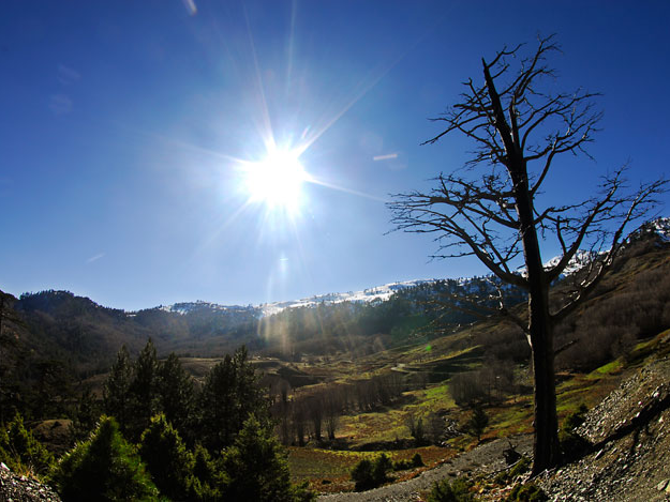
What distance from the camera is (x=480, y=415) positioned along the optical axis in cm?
4707

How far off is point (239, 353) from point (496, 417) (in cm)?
5917

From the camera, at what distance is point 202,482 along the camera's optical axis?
1190 centimetres

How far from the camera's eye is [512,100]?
793cm

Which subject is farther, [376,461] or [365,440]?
[365,440]

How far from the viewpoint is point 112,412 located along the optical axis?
3713cm

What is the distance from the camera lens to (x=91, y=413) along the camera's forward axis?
37.8 metres

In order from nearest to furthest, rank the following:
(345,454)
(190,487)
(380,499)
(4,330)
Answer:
(190,487) < (380,499) < (4,330) < (345,454)

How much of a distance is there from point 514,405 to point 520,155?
8789 centimetres

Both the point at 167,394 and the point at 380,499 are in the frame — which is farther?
the point at 167,394

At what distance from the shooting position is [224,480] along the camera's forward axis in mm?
10935

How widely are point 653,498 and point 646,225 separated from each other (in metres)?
5.07

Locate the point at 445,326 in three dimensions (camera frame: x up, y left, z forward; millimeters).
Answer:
(-1783, -2593, 7673)

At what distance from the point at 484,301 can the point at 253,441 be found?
28.6 feet

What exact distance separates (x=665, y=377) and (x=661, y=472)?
151 inches

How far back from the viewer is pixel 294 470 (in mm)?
46429

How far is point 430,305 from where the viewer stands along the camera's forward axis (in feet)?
26.6

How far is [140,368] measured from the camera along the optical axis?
35777mm

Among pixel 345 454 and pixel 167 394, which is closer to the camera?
pixel 167 394

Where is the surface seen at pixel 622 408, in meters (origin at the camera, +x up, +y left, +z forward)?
(-3.86, -7.04, 7.88)

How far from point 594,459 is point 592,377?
81.5m

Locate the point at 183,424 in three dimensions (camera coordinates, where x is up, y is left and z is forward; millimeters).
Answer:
(-18152, 15700, 35262)

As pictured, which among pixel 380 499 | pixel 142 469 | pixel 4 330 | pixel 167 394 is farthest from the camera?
pixel 167 394
